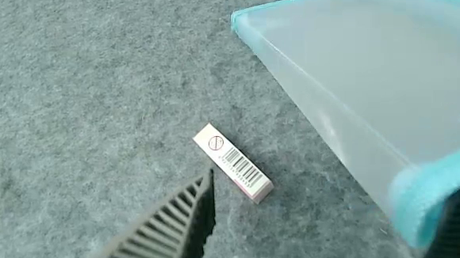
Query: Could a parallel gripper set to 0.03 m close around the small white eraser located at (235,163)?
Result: yes
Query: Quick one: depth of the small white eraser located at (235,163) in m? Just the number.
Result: 0.231
